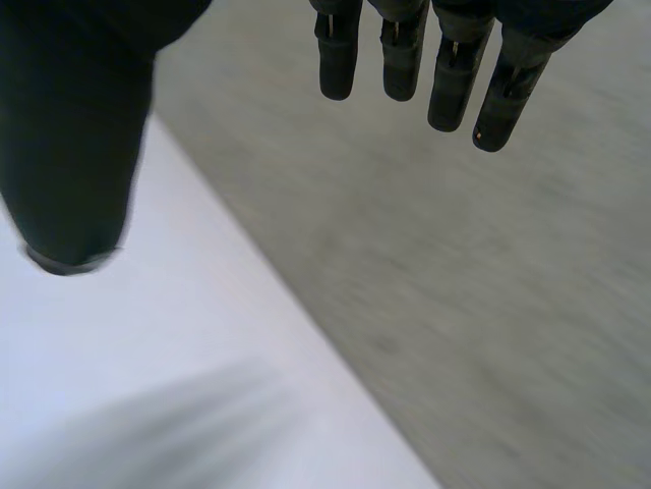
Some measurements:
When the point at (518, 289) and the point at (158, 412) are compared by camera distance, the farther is the point at (518, 289).
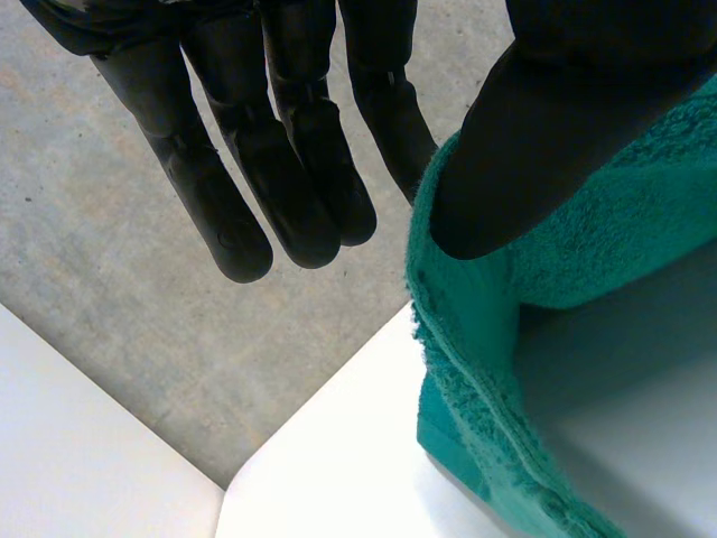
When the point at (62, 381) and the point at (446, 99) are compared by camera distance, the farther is the point at (446, 99).
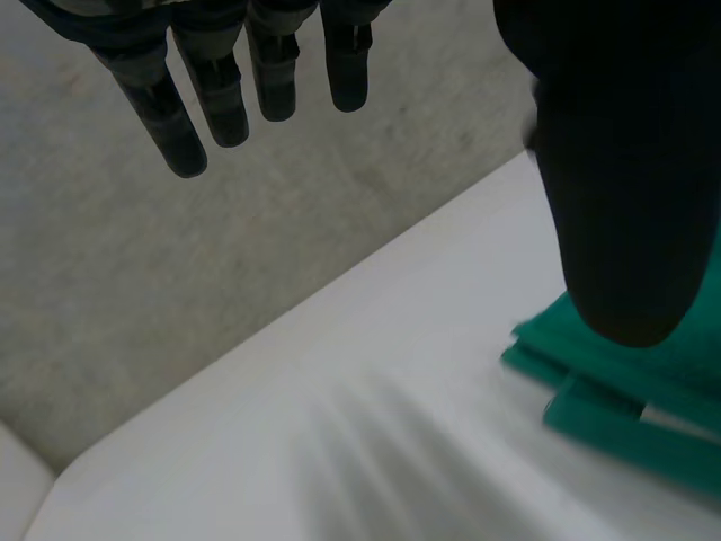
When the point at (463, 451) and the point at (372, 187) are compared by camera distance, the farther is the point at (372, 187).
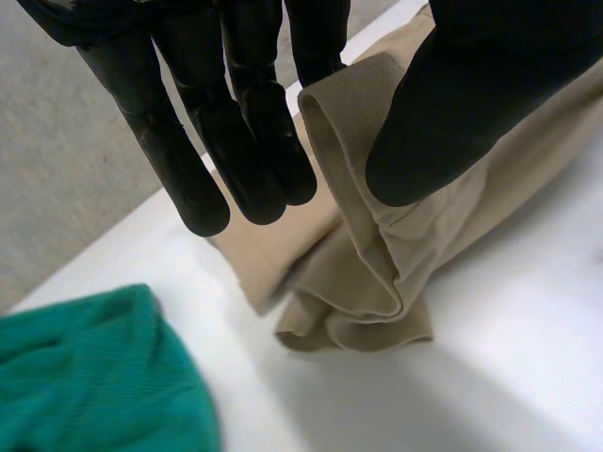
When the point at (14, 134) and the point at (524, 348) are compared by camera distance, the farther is the point at (14, 134).
